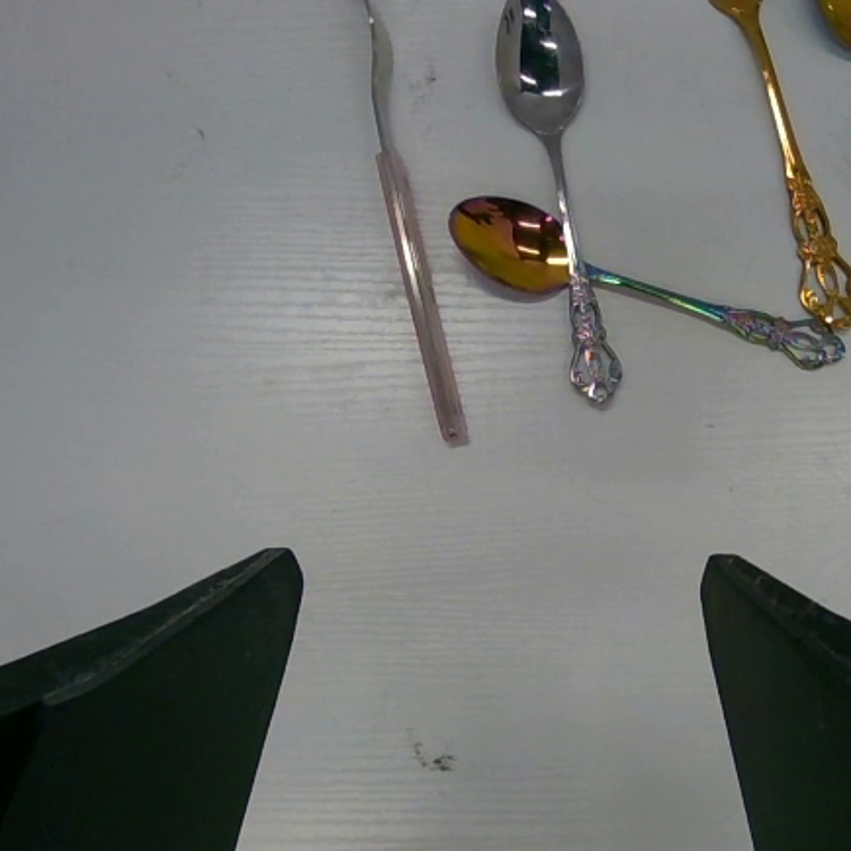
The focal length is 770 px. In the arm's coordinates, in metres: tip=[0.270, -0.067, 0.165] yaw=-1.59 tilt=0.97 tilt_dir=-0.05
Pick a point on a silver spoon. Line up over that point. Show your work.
Silver spoon: pixel (538, 44)
Spot straight below the gripper: (493, 559)
Gap right in the image: about 0.014 m
Gap up in the image: about 0.197 m
Image right, in the arm's axes = (cos(yaw), sin(yaw)) = (cos(-1.59), sin(-1.59)) = (-0.019, -1.000)
Image up, in the arm's axes = (-sin(yaw), cos(yaw)) = (1.000, -0.019)
Move = gap right * image right + gap up * image up = 0.014 * (-0.019, -1.000) + 0.197 * (1.000, -0.019) = (0.197, -0.018) m
New position = tip + move = (0.270, -0.067) + (0.197, -0.018) = (0.467, -0.085) m
Length of the move = sqrt(0.197^2 + (-0.018)^2) = 0.198 m
Lined up to begin with (within 0.02 m)? 0.198 >= 0.02, so no
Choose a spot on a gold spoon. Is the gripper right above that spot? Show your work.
Gold spoon: pixel (830, 292)
Spot straight below the gripper: (493, 559)
Gap right in the image: about 0.135 m
Gap up in the image: about 0.109 m
Image right, in the arm's axes = (cos(yaw), sin(yaw)) = (cos(-1.59), sin(-1.59)) = (-0.019, -1.000)
Image up, in the arm's axes = (-sin(yaw), cos(yaw)) = (1.000, -0.019)
Move = gap right * image right + gap up * image up = 0.135 * (-0.019, -1.000) + 0.109 * (1.000, -0.019) = (0.106, -0.137) m
New position = tip + move = (0.270, -0.067) + (0.106, -0.137) = (0.376, -0.204) m
Length of the move = sqrt(0.106^2 + (-0.137)^2) = 0.173 m
Lined up (within 0.02 m)? 0.173 >= 0.02, so no
